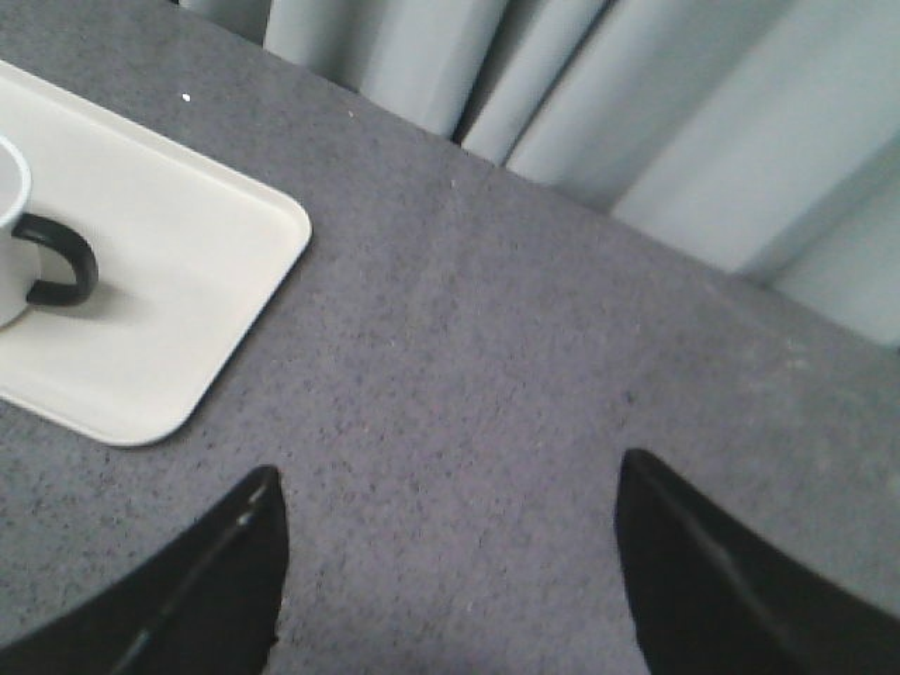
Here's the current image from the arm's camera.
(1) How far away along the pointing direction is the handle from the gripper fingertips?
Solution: 24.1cm
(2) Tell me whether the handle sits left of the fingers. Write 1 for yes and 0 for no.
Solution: 1
